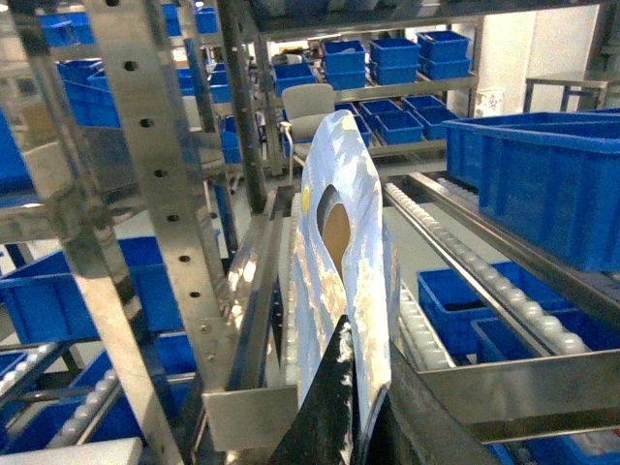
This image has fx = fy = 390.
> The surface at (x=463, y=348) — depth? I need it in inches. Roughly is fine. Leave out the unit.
47
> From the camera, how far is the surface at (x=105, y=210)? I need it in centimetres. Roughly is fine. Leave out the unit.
39
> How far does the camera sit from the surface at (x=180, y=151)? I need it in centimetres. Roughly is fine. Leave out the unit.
37
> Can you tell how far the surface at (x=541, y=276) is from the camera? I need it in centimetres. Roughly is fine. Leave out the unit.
58
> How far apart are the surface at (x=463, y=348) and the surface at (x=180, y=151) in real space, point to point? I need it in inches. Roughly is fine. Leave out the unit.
43
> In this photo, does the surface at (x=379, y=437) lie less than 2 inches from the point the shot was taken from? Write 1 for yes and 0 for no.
0
